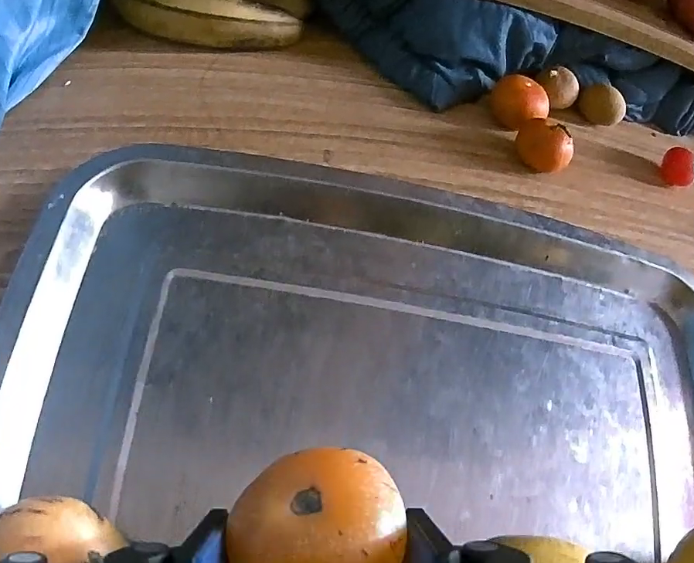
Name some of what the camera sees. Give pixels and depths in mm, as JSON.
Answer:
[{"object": "orange", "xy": [316, 534], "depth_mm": 119}, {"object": "metal tray", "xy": [17, 344], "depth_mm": 169}, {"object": "brown-skinned fruit", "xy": [40, 537], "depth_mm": 113}]

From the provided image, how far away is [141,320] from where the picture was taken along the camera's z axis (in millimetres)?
198

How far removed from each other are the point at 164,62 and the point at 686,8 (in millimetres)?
319

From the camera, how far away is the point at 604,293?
248 mm

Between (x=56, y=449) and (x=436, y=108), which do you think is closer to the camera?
(x=56, y=449)

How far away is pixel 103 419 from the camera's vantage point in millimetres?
176

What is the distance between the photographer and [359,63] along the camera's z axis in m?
0.31

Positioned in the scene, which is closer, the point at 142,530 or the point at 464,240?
the point at 142,530

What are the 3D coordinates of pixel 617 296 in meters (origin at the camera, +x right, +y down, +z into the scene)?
(0.127, 0.003, 0.248)

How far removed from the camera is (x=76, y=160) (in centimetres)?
23.6

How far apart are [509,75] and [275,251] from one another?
0.608ft

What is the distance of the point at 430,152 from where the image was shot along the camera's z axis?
0.28 meters

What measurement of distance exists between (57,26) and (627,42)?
313 millimetres

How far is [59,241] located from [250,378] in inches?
3.49

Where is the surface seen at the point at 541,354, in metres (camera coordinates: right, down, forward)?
(0.080, 0.028, 0.223)

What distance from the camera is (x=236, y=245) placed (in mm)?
221

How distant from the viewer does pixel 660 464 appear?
0.676 feet

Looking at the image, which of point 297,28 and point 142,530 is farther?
point 297,28
